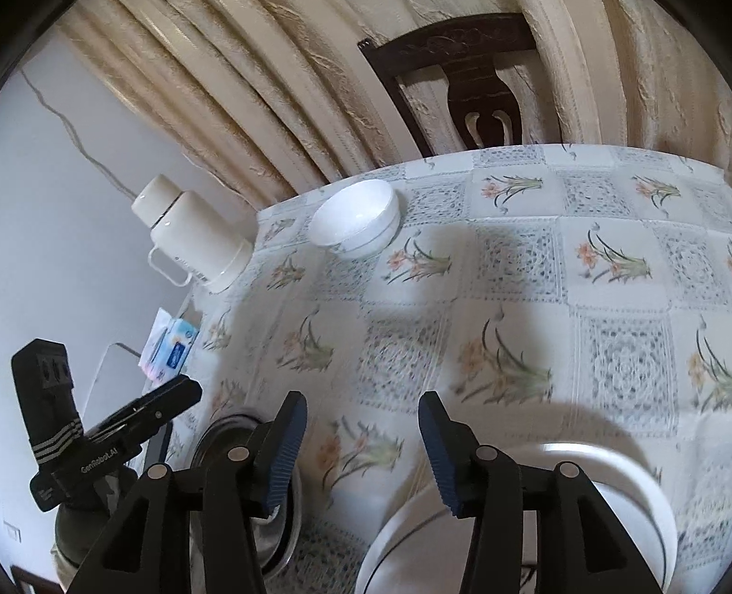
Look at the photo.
- what depth is the spot at pixel (229, 164) at
(in cm) Reply in plain English.
- Maybe 90.8 centimetres.
- The spot at pixel (599, 226) is how far from the spot at pixel (451, 372)? (in cm) Reply in plain English.
- It's about 21.4 centimetres.
- Is the spot at pixel (335, 264) or the spot at pixel (451, 372) the nearer one? Reply in plain English.
- The spot at pixel (451, 372) is closest.
- Compute the depth of the spot at pixel (286, 102) in camera coordinates. (in cm) Reply in plain English.
- Maybe 60.3 centimetres.
